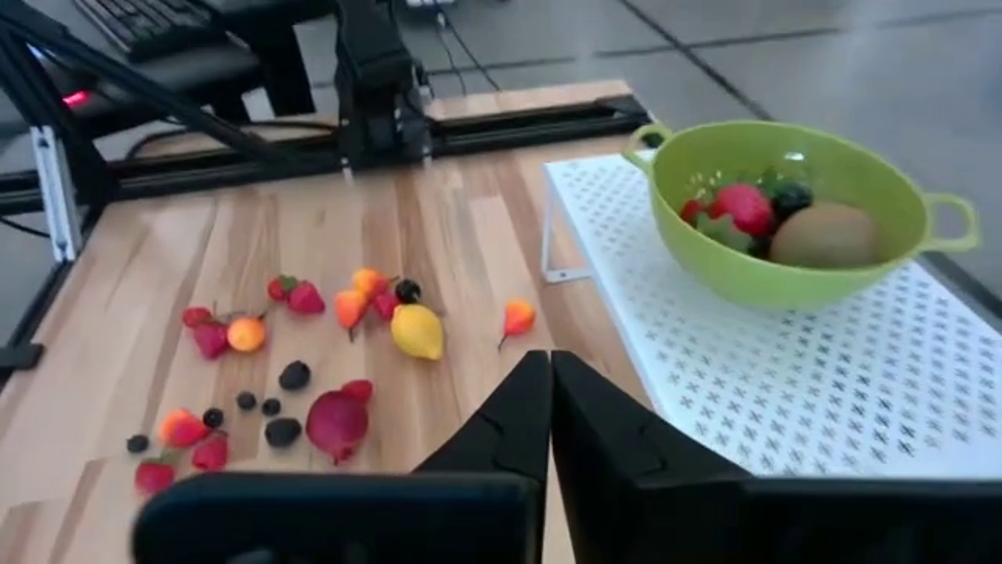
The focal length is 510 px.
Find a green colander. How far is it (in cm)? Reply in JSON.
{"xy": [722, 151], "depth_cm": 35.5}
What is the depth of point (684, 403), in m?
0.28
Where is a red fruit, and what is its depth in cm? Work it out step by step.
Location: (739, 202)
Edges: (717, 194), (773, 219)
Size in the image = √((773 − 717)² + (219 − 194)²) = 61 px
Real size ≈ 3.4 cm
Depth = focal length × real size / size in the image = 510 × 3.4 / 61 = 28.4 cm
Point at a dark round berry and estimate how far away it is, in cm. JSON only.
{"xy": [293, 378], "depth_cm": 44.2}
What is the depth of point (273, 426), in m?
0.40
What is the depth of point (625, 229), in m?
0.38
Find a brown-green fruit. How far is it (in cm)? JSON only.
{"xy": [825, 237], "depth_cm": 27.2}
